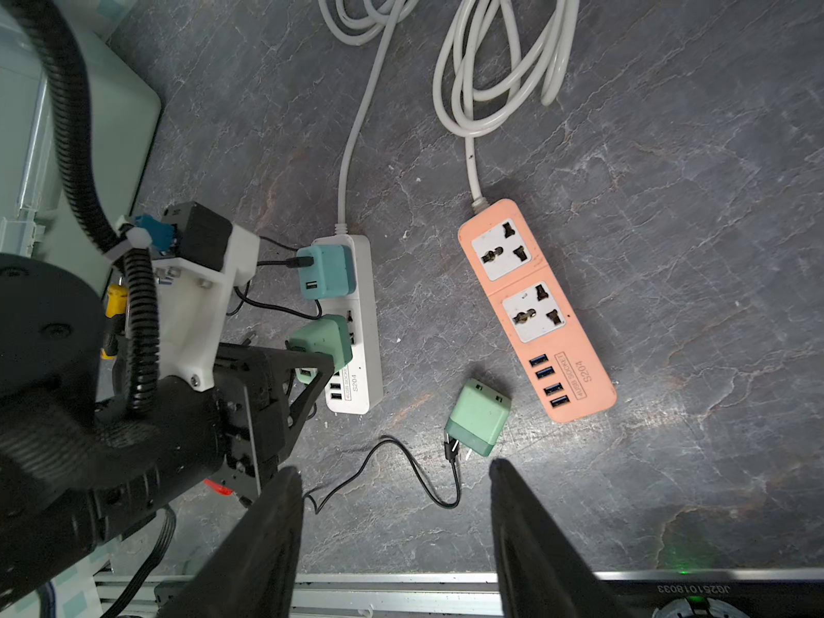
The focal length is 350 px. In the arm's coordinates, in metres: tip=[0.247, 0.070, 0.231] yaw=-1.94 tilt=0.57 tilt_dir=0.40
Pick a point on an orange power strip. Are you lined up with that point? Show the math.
Orange power strip: pixel (521, 288)
Spot straight below the gripper: (499, 345)
Error right in the picture ≈ 0.019 m
Error up in the picture ≈ 0.047 m
Picture right, in the arm's axes = (cos(yaw), sin(yaw)) = (cos(-1.94), sin(-1.94)) = (-0.361, -0.933)
Picture up, in the arm's axes = (-sin(yaw), cos(yaw)) = (0.933, -0.361)
Move = error right × picture right + error up × picture up = 0.019 × (-0.361, -0.933) + 0.047 × (0.933, -0.361) = (0.037, -0.035) m
New position = tip + move = (0.247, 0.070) + (0.037, -0.035) = (0.284, 0.035) m
Distance to move = √(0.037² + (-0.035)²) = 0.051 m
Lined up (within 0.02 m)? 0.051 ≥ 0.02, so no
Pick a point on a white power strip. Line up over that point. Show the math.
White power strip: pixel (354, 391)
Spot straight below the gripper: (499, 345)
Error right in the picture ≈ -0.130 m
Error up in the picture ≈ -0.047 m
Picture right, in the arm's axes = (cos(yaw), sin(yaw)) = (cos(-1.94), sin(-1.94)) = (-0.361, -0.933)
Picture up, in the arm's axes = (-sin(yaw), cos(yaw)) = (0.933, -0.361)
Move = error right × picture right + error up × picture up = -0.130 × (-0.361, -0.933) + (-0.047) × (0.933, -0.361) = (0.003, 0.138) m
New position = tip + move = (0.247, 0.070) + (0.003, 0.138) = (0.250, 0.208) m
Distance to move = √(0.003² + 0.138²) = 0.138 m
Lined up already (within 0.02 m)? 0.138 ≥ 0.02, so no
